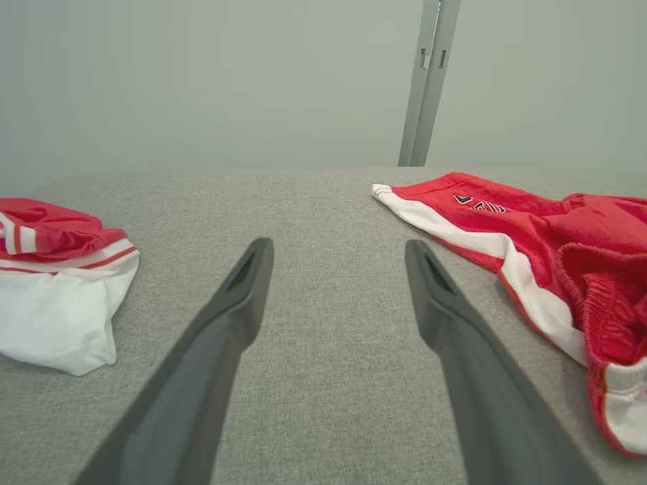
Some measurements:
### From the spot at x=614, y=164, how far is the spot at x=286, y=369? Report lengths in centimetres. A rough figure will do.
107 centimetres

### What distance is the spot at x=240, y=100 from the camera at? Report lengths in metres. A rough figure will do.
0.68 metres

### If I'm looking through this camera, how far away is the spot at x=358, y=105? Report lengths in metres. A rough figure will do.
0.71 metres

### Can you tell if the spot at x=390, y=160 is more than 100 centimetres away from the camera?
No

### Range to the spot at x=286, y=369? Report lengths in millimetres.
203 millimetres

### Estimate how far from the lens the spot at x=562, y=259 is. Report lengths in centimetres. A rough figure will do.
23 centimetres

